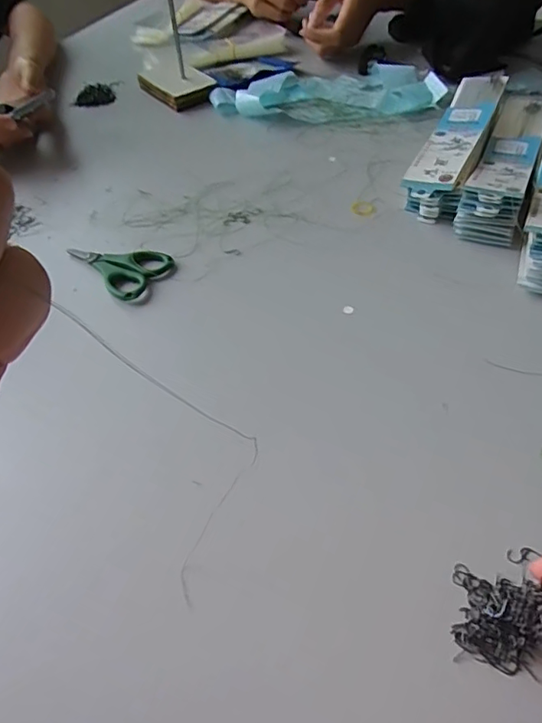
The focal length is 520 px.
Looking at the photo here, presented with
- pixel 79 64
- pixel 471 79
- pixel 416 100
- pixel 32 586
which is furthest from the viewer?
pixel 79 64

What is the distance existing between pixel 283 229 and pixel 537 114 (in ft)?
0.932

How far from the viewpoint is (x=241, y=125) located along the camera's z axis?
59.1cm

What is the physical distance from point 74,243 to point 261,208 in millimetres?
171

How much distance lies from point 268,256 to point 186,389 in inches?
5.38

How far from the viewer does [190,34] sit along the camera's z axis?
74.3cm

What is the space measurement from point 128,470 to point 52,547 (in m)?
0.068

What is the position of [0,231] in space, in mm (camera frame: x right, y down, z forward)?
(-54, -26, 103)

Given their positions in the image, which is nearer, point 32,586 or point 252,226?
point 32,586

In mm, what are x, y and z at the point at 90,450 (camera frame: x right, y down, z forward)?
(-123, 61, 353)

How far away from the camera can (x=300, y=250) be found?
1.483ft

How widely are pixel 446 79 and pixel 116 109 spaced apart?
1.326 ft

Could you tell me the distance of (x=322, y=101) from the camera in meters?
0.618

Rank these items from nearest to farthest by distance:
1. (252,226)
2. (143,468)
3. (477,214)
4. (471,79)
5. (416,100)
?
(143,468) → (477,214) → (252,226) → (471,79) → (416,100)

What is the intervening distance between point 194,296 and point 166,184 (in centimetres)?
16.7

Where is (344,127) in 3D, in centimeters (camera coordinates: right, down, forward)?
(8.3, -26.4, 58.4)

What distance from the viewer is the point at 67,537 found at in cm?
33.2

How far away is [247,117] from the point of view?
0.603 m

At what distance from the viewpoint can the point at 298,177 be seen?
515 millimetres

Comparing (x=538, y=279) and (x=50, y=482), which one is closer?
(x=50, y=482)

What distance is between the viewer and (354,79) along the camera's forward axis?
0.656 metres

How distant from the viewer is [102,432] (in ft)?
1.178

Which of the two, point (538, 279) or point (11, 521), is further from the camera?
point (538, 279)
